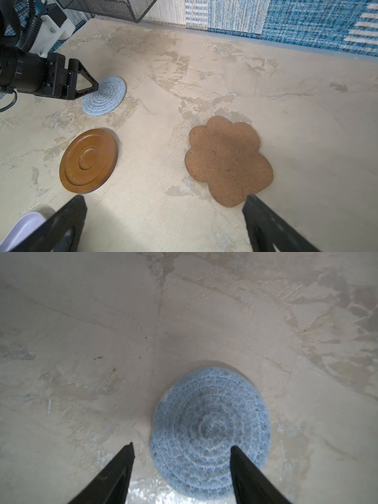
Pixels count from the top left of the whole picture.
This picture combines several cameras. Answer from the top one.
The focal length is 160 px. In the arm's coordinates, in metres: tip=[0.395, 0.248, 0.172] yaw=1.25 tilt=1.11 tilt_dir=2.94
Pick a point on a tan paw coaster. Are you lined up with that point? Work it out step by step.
Tan paw coaster: pixel (227, 158)
Going straight down, the gripper lands at: (189, 225)
Error right in the image ≈ 0.064 m
Error up in the image ≈ 0.077 m
Image right, in the arm's axes = (cos(yaw), sin(yaw)) = (cos(1.25), sin(1.25)) = (0.315, 0.949)
Image up, in the arm's axes = (-sin(yaw), cos(yaw)) = (-0.949, 0.315)
Move = error right * image right + error up * image up = 0.064 * (0.315, 0.949) + 0.077 * (-0.949, 0.315) = (-0.053, 0.085) m
Goal = tip + move = (0.395, 0.248) + (-0.053, 0.085) = (0.342, 0.333) m
Length of the move = sqrt((-0.053)^2 + 0.085^2) = 0.100 m
Lined up (within 0.02 m)? 0.100 >= 0.02, so no
